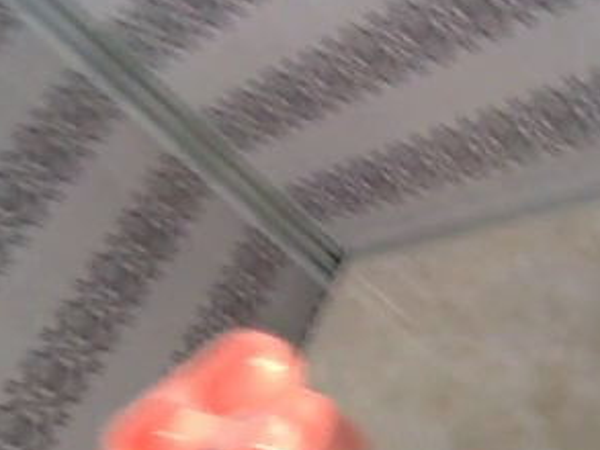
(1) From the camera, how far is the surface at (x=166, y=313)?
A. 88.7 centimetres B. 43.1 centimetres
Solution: A
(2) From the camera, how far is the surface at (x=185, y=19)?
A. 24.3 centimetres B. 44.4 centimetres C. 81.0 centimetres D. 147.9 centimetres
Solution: C
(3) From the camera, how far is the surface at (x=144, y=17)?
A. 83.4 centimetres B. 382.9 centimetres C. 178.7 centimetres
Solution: A
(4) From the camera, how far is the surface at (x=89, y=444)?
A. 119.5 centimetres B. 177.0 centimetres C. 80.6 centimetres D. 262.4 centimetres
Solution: C
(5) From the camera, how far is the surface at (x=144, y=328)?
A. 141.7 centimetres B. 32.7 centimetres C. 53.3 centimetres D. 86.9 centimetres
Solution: D
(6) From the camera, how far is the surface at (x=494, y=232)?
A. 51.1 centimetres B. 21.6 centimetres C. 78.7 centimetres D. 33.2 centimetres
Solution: C
